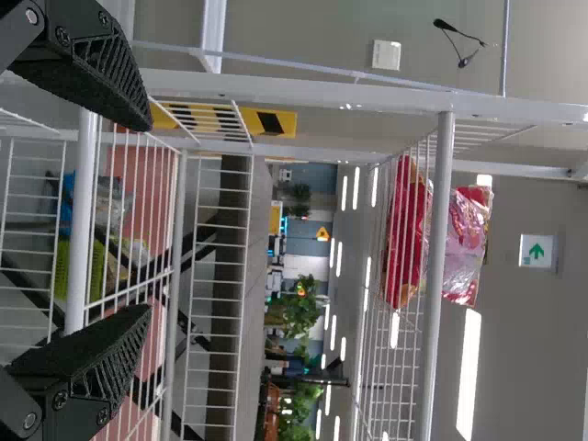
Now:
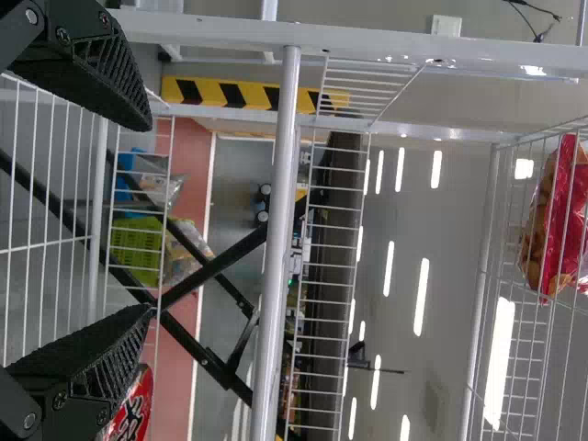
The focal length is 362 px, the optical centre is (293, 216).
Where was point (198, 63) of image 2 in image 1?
hidden
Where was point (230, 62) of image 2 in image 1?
hidden
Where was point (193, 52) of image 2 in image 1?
hidden
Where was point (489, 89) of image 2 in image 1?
hidden
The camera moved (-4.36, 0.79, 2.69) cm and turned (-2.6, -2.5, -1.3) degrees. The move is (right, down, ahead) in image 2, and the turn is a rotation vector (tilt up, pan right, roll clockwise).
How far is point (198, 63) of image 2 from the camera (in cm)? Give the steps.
Match in image 1: hidden, so can't triangulate
Depth by eye ≈ 151.0 cm
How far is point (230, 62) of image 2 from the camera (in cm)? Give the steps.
Match in image 1: hidden, so can't triangulate
Depth by eye ≈ 147.9 cm
